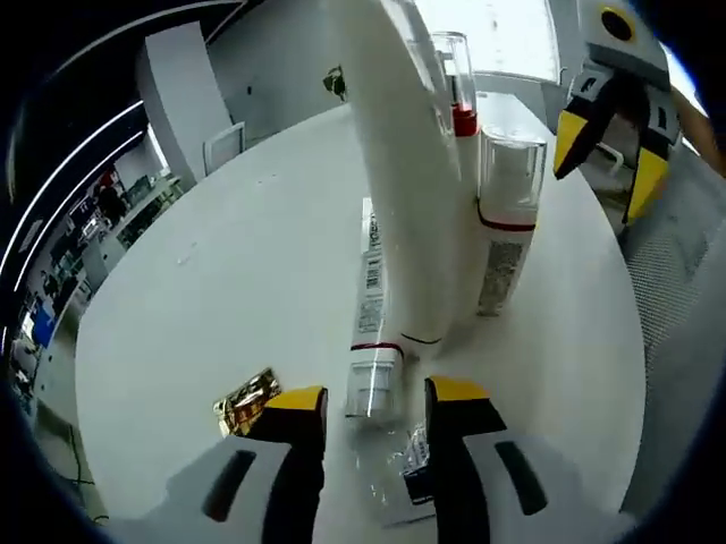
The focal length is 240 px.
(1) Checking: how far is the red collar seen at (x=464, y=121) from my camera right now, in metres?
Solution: 0.079 meters
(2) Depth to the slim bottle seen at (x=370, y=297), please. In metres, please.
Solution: 0.155 meters
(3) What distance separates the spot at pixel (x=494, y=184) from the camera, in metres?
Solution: 0.084 meters
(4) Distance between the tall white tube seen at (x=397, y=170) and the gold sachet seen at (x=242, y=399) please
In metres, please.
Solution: 0.179 meters
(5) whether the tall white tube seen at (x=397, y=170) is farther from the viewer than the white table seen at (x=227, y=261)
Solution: No
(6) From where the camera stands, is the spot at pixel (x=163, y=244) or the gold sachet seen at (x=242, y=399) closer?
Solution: The gold sachet seen at (x=242, y=399)
